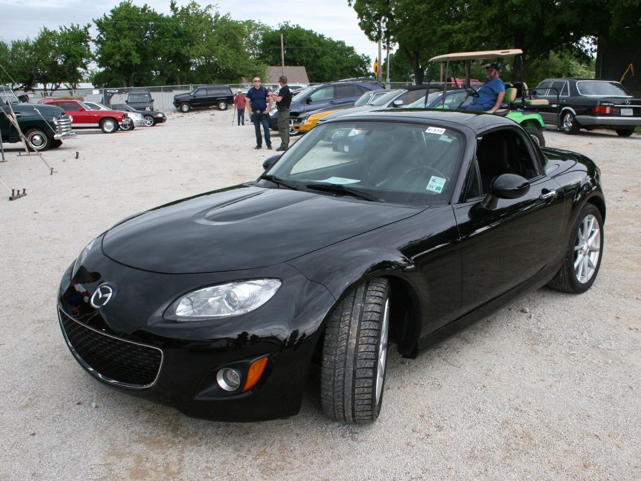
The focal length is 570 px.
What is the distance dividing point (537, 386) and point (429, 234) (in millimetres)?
1054

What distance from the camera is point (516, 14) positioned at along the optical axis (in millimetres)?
28829

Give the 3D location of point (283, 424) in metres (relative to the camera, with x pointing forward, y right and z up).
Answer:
(2.69, -0.17, -0.87)

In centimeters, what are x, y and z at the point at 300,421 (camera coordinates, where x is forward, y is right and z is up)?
(271, -9, -86)

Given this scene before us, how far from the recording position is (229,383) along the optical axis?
2303 mm

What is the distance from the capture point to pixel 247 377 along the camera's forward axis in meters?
2.28

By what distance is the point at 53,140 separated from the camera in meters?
17.6

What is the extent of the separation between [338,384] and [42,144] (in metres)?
17.1

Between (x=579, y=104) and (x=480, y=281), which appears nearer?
(x=480, y=281)

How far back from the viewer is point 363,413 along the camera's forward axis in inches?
99.8

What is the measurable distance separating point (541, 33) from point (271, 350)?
32810 mm

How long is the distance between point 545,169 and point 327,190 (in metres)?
1.79

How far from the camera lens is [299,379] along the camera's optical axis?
2330mm

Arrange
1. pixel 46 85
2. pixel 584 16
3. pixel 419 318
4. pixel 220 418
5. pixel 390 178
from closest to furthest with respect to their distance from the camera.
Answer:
pixel 220 418 → pixel 419 318 → pixel 390 178 → pixel 584 16 → pixel 46 85

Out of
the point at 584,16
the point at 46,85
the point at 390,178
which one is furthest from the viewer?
the point at 46,85

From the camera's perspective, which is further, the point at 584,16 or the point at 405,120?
the point at 584,16

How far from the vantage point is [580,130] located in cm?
1813

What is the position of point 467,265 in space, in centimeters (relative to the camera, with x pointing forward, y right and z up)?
(305, 80, -14)

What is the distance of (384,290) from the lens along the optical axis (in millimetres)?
2583

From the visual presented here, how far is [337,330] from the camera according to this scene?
7.96 feet

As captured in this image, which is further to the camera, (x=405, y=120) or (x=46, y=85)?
(x=46, y=85)

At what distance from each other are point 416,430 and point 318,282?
89 cm

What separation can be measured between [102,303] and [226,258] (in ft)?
1.88
